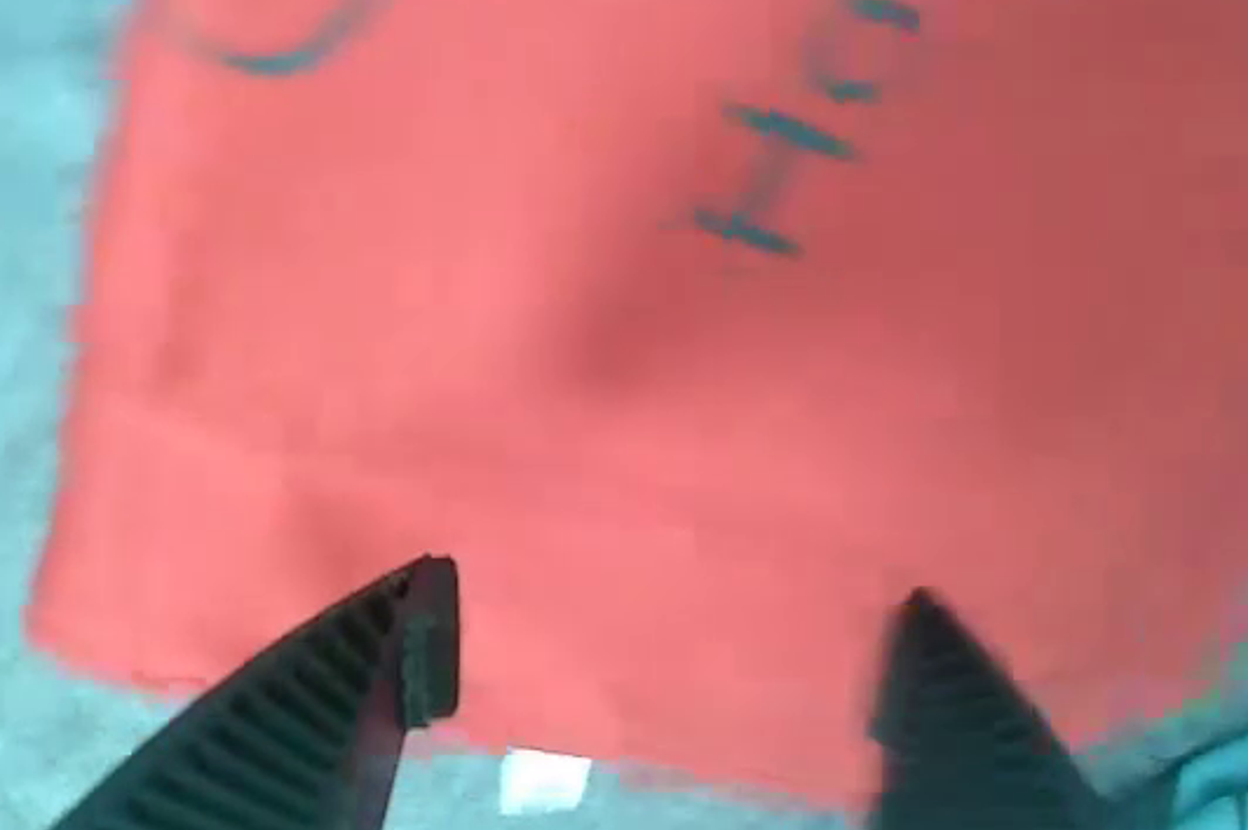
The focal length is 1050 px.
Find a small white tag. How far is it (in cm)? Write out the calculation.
Location: (545, 786)
Endpoints: (501, 781), (586, 787)
Size in pixels = √((586 − 501)² + (787 − 781)²) = 85 px
True size ≈ 1.6 cm
Distance from the camera = focal length × true size / size in pixels = 1050 × 1.6 / 85 = 19.8 cm
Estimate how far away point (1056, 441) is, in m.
0.172
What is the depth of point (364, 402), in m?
0.172
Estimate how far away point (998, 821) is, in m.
0.085
